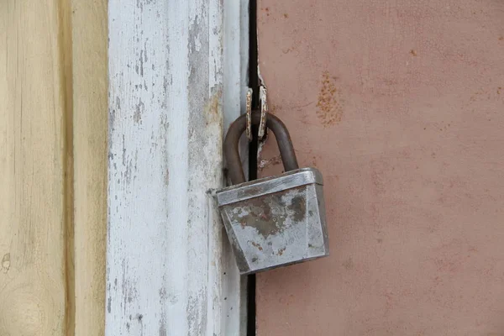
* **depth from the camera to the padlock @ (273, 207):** 60 cm.
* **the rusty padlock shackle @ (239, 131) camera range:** 63 cm.
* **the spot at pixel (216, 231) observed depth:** 63 cm.
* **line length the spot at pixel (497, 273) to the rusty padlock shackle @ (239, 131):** 23 cm.
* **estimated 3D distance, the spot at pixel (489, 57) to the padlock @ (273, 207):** 21 cm.
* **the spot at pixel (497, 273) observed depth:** 66 cm.
